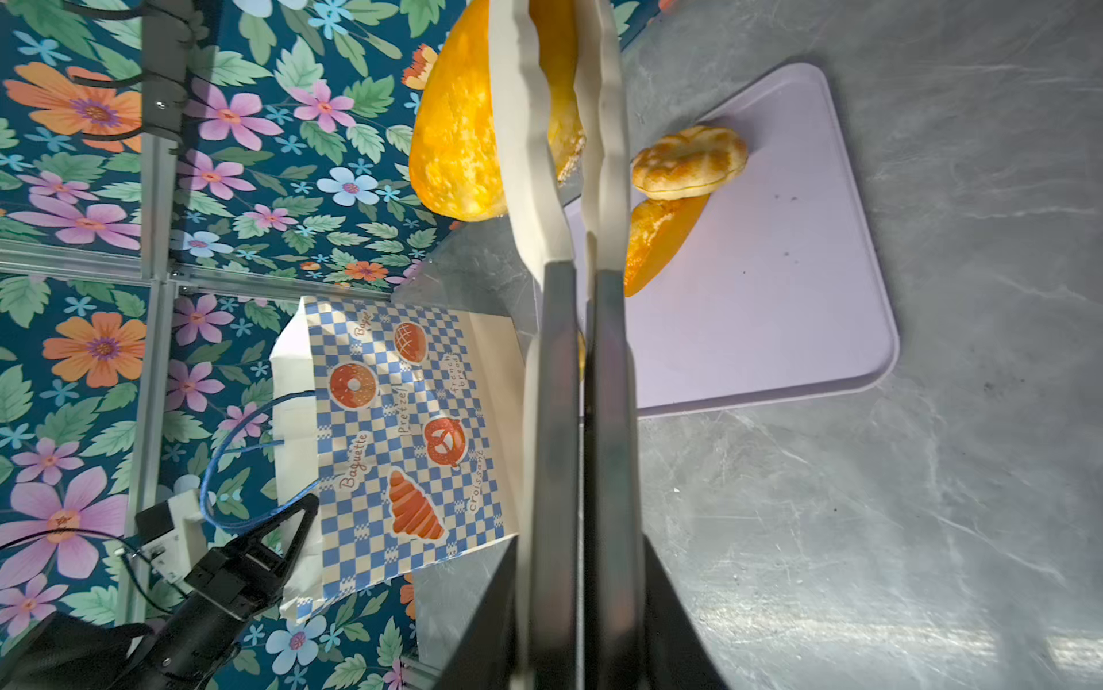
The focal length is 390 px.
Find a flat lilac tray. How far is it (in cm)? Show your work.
Position in the image: (776, 310)
Opposite edges: (732, 96), (772, 400)
Span in pixels = sqrt((772 - 732)^2 + (400 - 96)^2) = 307 px
Actual span: about 27.9 cm
Depth = focal length * actual span / span in pixels = 390 * 27.9 / 307 = 35.4 cm
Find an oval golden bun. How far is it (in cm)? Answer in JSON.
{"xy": [456, 138], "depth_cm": 14.1}
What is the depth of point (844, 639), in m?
0.300
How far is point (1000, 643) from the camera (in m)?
0.246
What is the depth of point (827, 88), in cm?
32.4
